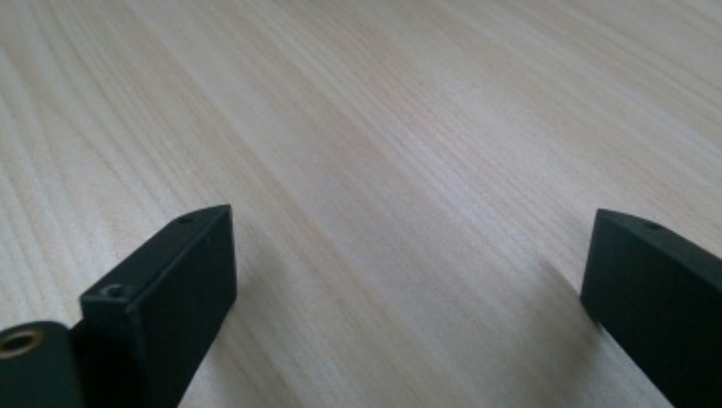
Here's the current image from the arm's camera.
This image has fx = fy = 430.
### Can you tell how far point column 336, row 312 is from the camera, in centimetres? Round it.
10 cm or so.

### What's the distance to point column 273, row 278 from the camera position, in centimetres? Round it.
The camera is 11 cm from point column 273, row 278.

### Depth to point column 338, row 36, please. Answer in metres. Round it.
Estimated at 0.14 m.

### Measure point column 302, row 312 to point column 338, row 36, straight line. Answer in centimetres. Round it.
That's roughly 9 cm.

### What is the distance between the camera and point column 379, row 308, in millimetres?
Somewhere near 103 mm.

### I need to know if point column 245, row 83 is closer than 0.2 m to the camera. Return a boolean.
True

